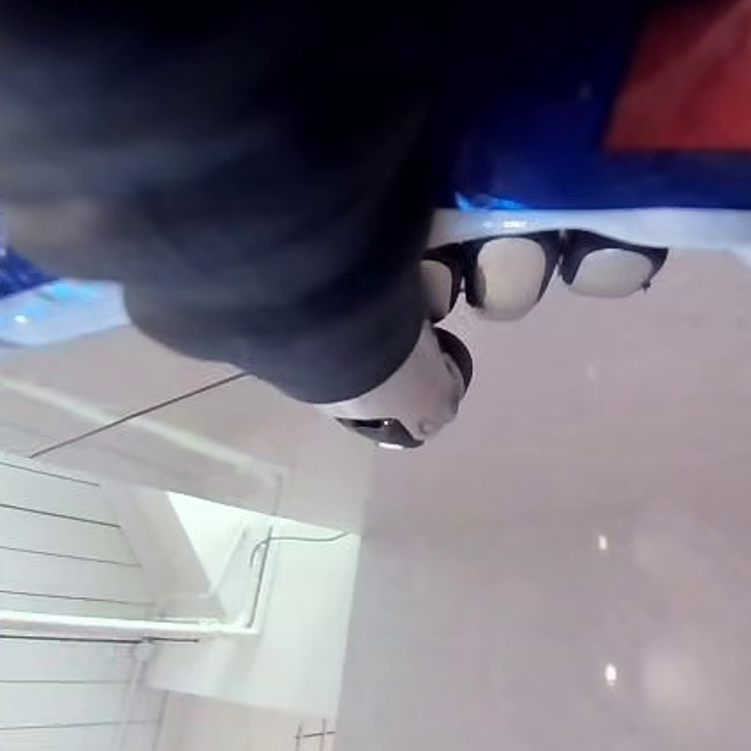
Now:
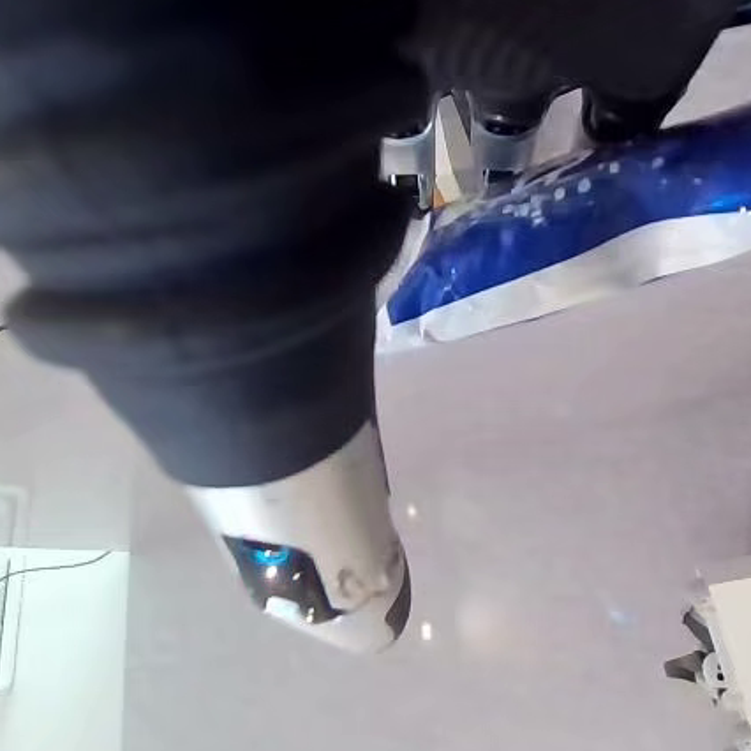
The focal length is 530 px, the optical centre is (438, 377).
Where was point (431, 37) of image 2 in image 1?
on the gripper
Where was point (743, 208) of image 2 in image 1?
moved
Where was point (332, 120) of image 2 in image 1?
on the gripper
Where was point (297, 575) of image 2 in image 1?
on the gripper
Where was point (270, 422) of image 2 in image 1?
on the gripper
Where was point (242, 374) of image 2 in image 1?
on the gripper
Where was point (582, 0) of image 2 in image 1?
on the gripper
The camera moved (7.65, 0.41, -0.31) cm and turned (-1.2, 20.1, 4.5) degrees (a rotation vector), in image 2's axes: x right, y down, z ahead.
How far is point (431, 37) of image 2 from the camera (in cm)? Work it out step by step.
Same point in image 1: it moves with the camera, so can't triangulate
Depth ~ 6.1 cm
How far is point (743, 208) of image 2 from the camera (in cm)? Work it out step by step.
Same point in image 1: it moved, so can't triangulate
Depth ~ 8.4 cm
